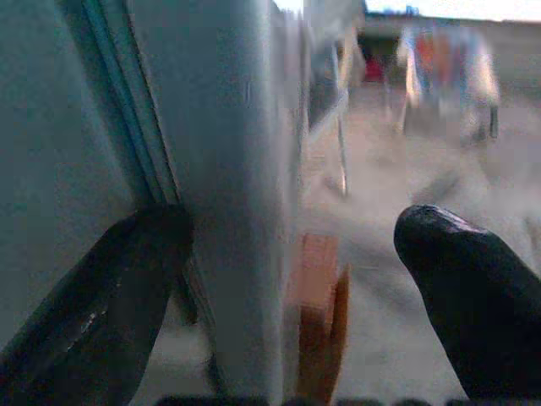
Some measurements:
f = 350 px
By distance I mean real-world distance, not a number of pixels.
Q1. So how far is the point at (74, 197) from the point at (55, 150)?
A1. 14 mm.

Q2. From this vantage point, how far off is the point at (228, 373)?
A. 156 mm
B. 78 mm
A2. A.

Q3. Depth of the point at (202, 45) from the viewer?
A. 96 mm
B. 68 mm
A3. B.

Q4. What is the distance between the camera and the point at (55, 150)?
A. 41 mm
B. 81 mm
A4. B.

